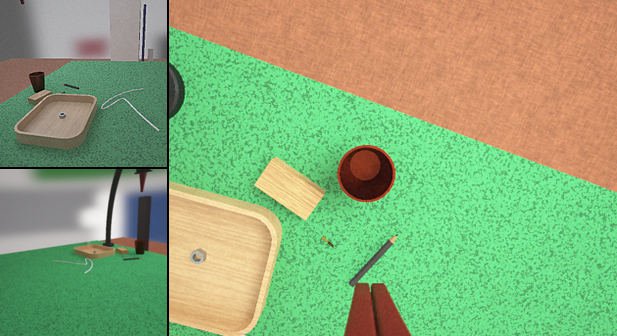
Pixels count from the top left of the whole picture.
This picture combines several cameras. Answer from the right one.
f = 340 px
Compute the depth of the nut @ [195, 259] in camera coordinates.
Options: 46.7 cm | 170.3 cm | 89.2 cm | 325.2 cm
46.7 cm
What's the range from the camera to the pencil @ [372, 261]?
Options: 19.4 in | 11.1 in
19.4 in
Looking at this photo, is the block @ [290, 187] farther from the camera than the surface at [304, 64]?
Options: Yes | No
No
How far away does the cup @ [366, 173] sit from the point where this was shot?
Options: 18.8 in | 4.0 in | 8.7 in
18.8 in
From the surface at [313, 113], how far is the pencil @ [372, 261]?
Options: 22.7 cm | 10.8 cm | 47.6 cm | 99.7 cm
22.7 cm
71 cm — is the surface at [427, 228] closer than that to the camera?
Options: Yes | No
Yes
